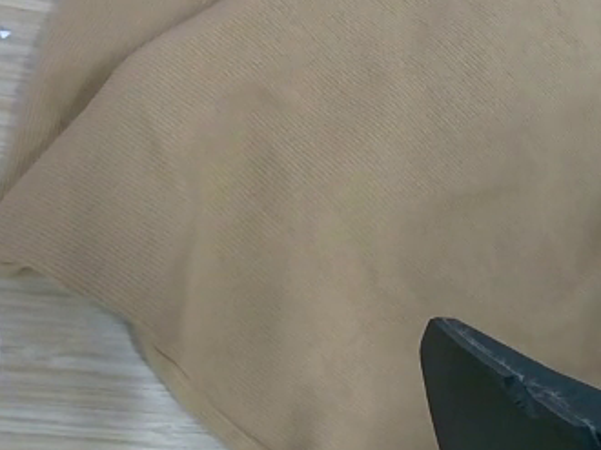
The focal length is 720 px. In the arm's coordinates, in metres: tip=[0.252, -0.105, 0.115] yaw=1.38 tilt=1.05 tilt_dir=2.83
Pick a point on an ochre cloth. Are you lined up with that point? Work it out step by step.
Ochre cloth: pixel (510, 108)
Where the gripper would land if lowered straight down: (159, 348)
Gap right in the picture: about 0.141 m
Gap up in the picture: about 0.096 m
Picture right, in the arm's axes = (cos(yaw), sin(yaw)) = (cos(1.38), sin(1.38)) = (0.190, 0.982)
Picture up, in the arm's axes = (-sin(yaw), cos(yaw)) = (-0.982, 0.190)
Move = gap right * picture right + gap up * picture up = 0.141 * (0.190, 0.982) + 0.096 * (-0.982, 0.190) = (-0.067, 0.157) m
New position = tip + move = (0.252, -0.105) + (-0.067, 0.157) = (0.185, 0.052) m
Distance to move = sqrt((-0.067)^2 + 0.157^2) = 0.171 m
Lined up (within 0.02 m)? 0.171 >= 0.02, so no
